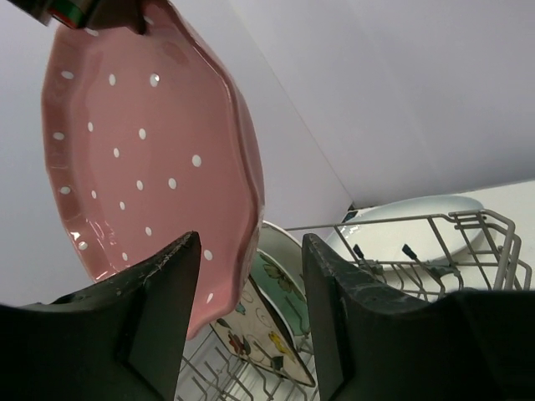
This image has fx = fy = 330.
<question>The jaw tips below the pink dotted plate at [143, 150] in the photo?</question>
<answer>Yes</answer>
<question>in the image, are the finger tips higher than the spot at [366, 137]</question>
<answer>No</answer>
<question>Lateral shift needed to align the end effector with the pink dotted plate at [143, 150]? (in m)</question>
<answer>Left 0.065 m</answer>
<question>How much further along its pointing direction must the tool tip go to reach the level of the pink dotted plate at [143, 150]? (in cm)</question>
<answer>6.5 cm</answer>
